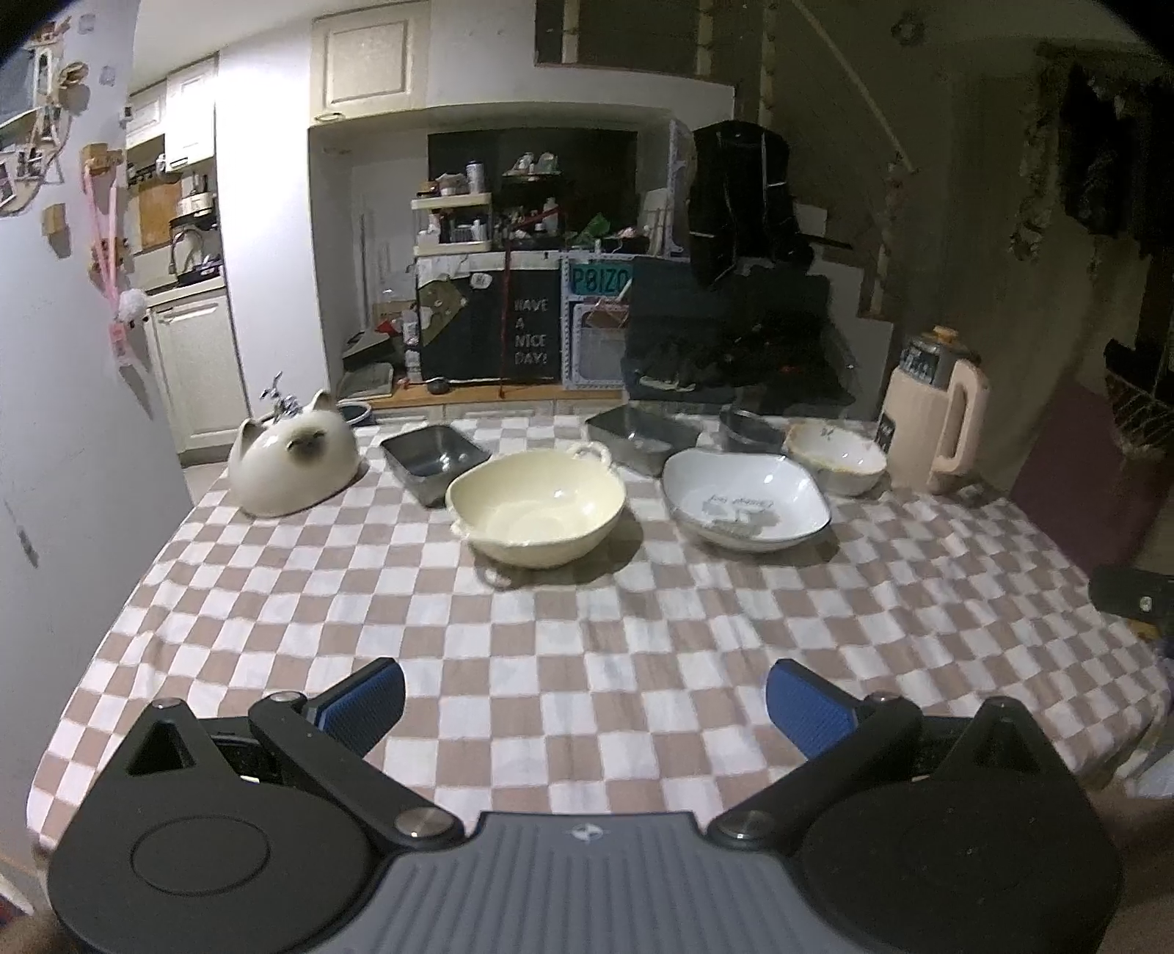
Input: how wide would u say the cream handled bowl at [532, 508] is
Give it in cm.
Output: 18.1 cm
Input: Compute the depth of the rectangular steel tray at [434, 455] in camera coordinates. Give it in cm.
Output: 70.8 cm
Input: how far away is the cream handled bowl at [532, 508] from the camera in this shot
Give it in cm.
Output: 61.9 cm
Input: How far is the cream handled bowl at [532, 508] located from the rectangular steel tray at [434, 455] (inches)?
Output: 7.3 in
